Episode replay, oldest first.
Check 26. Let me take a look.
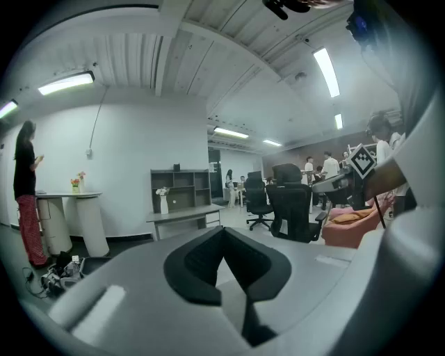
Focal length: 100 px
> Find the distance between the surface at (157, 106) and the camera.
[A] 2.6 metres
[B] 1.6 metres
B
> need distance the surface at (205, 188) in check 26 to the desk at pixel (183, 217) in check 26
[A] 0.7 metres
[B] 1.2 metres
A
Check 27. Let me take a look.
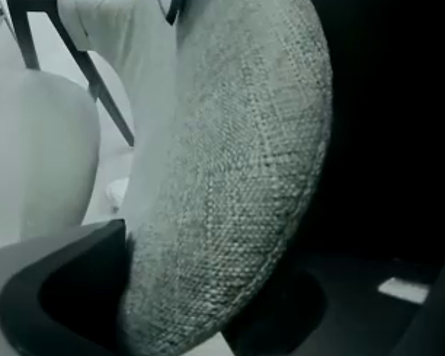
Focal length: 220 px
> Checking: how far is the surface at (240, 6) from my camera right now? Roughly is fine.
0.1 metres.
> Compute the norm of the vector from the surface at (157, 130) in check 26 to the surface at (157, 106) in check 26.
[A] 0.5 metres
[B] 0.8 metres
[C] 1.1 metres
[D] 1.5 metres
A
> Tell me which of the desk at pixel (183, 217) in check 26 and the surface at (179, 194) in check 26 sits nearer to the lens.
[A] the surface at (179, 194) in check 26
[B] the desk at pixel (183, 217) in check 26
B
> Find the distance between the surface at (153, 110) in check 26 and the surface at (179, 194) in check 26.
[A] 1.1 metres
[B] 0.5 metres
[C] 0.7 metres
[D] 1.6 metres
D
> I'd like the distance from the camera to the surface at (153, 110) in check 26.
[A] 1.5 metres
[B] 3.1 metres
A
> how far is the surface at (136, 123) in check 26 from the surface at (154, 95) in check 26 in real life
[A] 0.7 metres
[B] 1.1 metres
A
